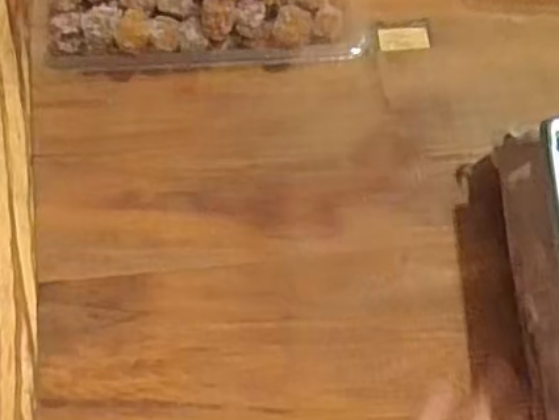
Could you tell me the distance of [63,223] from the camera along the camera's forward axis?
479 millimetres

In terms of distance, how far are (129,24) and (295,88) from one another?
0.114 metres

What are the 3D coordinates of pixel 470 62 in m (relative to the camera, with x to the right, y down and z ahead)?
(0.126, -0.098, 0.513)

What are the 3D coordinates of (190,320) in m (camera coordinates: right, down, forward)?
(-0.055, 0.067, 0.473)

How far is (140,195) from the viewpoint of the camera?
482mm

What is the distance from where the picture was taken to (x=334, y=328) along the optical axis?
0.476m

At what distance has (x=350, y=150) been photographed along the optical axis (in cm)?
49.3

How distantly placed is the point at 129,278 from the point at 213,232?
0.194 ft

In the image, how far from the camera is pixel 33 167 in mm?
484

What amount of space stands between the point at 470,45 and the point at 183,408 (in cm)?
29.8

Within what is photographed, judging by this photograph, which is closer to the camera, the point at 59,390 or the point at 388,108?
the point at 59,390

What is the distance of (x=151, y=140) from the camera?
48.6 cm

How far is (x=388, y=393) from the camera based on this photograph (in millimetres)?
466

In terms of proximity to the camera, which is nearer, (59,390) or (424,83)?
(59,390)

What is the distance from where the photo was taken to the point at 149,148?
48.5cm

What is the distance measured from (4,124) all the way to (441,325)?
11.90 inches

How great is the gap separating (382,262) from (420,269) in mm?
24

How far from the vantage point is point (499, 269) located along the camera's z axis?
18.76 inches

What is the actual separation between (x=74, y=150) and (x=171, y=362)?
146 mm

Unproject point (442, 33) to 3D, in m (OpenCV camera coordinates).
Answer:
(0.109, -0.118, 0.516)
